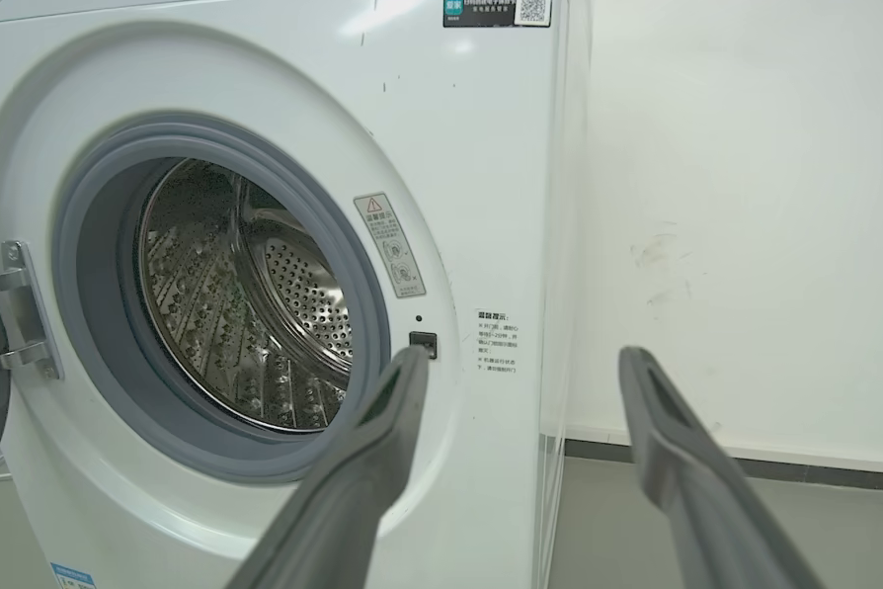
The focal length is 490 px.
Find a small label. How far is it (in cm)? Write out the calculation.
Location: (375, 209)
Edge pixels: (369, 196), (414, 296)
Size in the image = sqrt((414 - 369)^2 + (296 - 196)^2) = 110 px
Real size ≈ 8.2 cm
Depth = focal length * real size / size in the image = 490 * 8.2 / 110 = 36.5 cm
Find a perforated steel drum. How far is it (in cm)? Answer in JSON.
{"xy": [244, 302], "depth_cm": 83.1}
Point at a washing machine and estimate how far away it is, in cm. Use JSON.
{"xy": [156, 199], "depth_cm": 50.6}
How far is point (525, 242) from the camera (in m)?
0.34
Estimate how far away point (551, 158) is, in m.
0.32
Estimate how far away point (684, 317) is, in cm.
96.8
